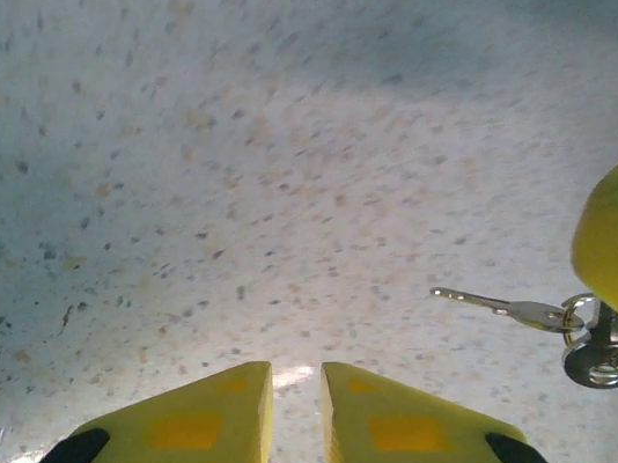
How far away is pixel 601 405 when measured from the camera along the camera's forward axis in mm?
282

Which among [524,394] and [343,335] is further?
[524,394]

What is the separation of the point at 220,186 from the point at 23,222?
51 millimetres

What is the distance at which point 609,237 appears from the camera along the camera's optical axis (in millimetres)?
70

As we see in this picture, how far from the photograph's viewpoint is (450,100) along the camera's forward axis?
0.611 feet

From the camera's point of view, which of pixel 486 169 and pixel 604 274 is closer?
pixel 604 274

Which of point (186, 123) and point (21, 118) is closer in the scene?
point (21, 118)

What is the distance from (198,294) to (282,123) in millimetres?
59

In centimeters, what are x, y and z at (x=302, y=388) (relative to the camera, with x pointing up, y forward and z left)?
(-5.3, 15.3, 0.2)

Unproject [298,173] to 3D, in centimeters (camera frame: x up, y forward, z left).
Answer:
(1.9, 14.6, 0.4)

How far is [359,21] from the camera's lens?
0.16 metres

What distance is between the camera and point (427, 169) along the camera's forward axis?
0.594 feet

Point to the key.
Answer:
[497, 306]

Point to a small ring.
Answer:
(579, 313)

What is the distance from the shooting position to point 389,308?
17.4cm

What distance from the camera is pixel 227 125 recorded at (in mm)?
131

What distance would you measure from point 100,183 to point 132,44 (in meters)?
0.04

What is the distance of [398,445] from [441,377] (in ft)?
0.42

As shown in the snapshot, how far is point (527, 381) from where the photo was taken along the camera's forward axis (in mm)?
233
